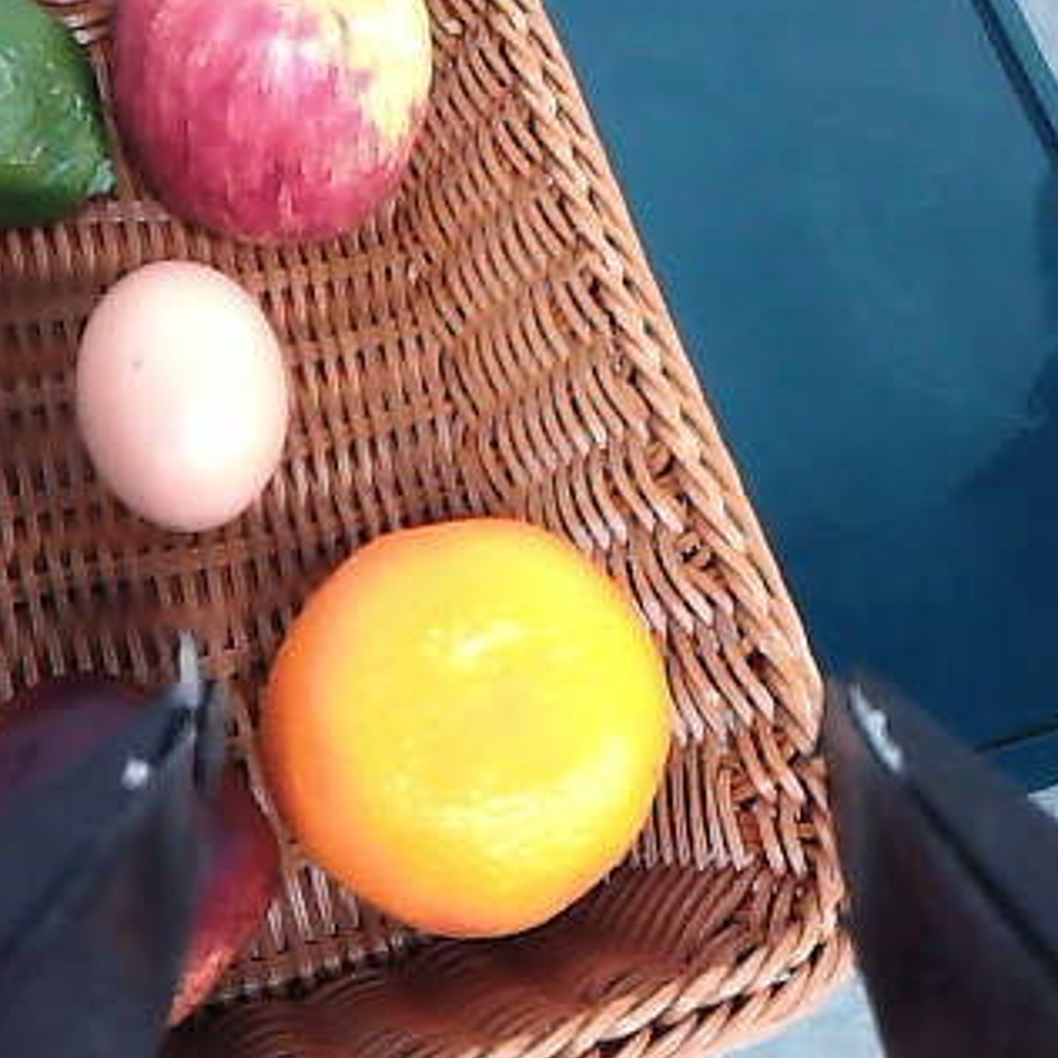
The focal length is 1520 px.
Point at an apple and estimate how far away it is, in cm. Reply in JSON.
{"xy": [272, 35], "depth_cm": 31.4}
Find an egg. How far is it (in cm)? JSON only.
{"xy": [182, 393], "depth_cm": 30.5}
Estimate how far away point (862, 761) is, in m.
0.110
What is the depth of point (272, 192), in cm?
33.2
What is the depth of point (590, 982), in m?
0.275
